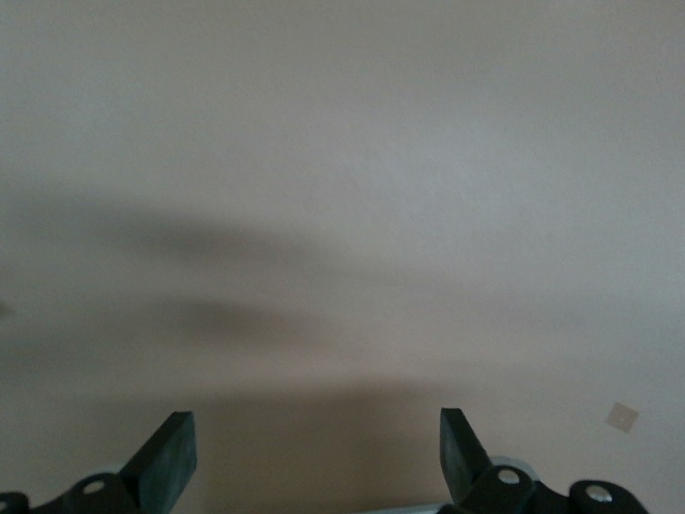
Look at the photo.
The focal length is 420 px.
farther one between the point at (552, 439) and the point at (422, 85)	point at (552, 439)
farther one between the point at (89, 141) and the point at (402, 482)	point at (402, 482)
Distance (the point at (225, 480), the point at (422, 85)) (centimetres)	38.1
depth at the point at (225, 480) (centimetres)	36.8
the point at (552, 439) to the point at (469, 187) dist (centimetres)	25.8
